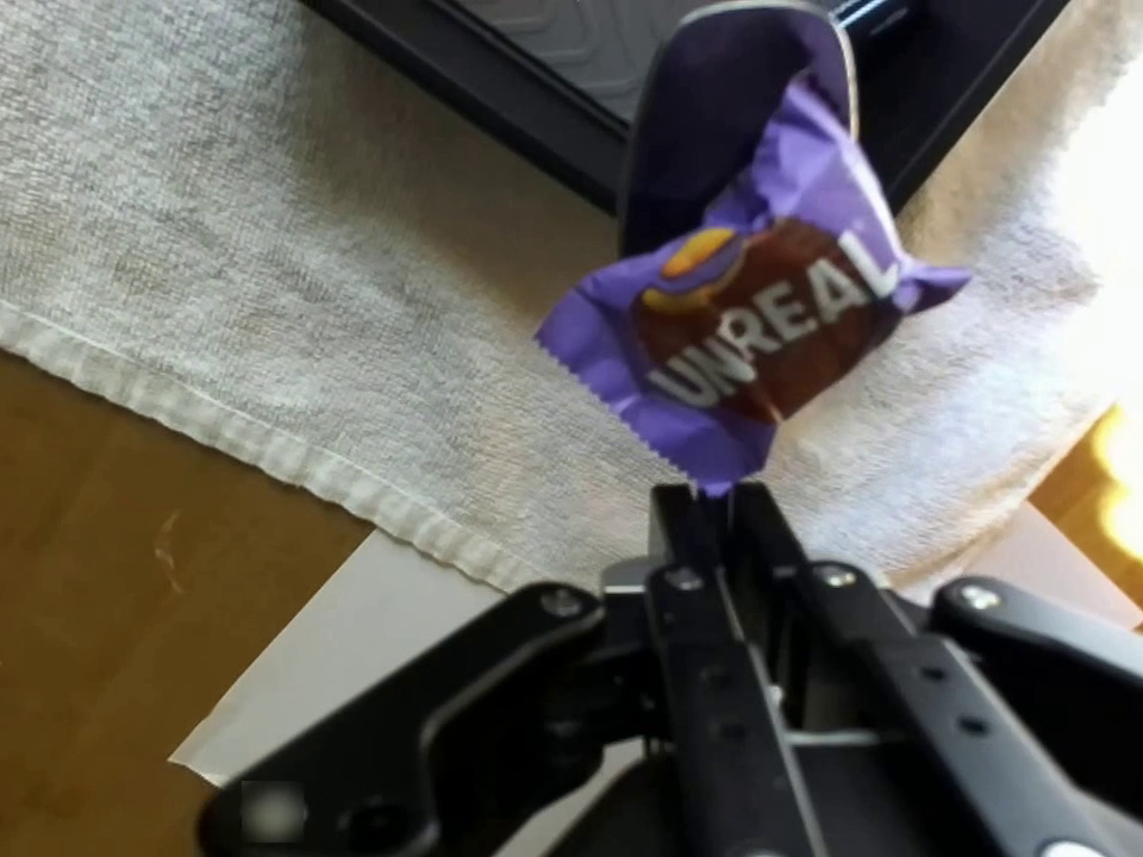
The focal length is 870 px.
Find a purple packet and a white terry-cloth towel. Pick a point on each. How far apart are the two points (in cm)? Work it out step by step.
Purple packet: pixel (714, 329), depth ~ 13.3 cm
White terry-cloth towel: pixel (164, 192), depth ~ 24.5 cm
Difference across the image ~ 14.4 cm
Depth difference = 24.5 - 13.3 = 11.2 cm
Distance = sqrt(difference across the image**2 + depth difference**2) = sqrt(14.4**2 + 11.2**2) = 18.2 cm
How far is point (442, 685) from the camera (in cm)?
10.3
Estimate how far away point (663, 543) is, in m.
0.149
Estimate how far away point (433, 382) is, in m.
0.266
